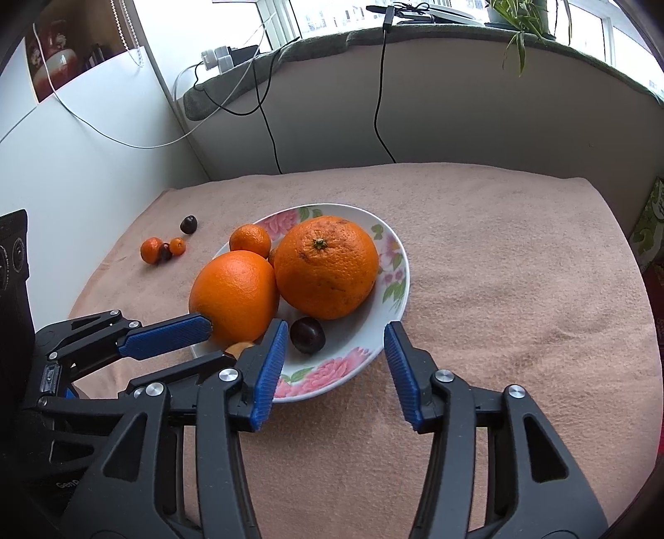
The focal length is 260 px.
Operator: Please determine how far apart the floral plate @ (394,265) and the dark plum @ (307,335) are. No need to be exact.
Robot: Best guess: 75 millimetres.
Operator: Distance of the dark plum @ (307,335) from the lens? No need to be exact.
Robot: 160 millimetres, roughly.
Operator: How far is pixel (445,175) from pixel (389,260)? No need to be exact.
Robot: That's roughly 168 millimetres.
